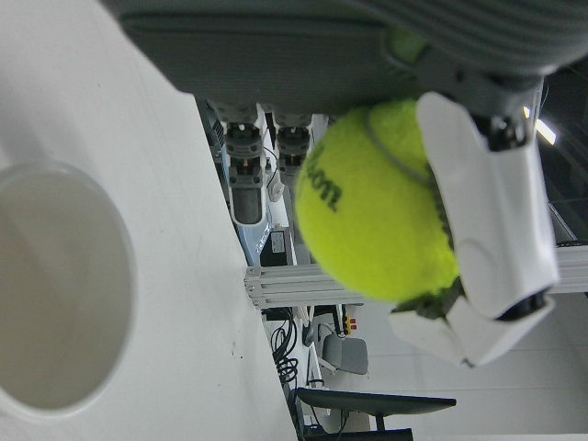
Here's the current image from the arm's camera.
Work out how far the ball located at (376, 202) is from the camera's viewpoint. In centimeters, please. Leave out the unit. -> 10.3
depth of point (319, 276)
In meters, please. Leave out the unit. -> 0.638
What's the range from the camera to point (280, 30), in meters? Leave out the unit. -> 0.078
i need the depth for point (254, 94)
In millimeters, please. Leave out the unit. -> 98
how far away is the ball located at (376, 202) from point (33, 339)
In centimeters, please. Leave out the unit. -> 17.9
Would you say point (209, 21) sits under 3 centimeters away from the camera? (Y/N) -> N
